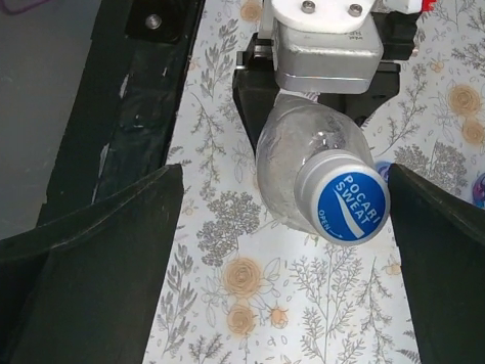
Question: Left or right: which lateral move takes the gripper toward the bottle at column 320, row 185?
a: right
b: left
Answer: a

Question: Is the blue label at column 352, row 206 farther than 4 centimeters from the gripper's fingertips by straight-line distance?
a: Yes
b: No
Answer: b

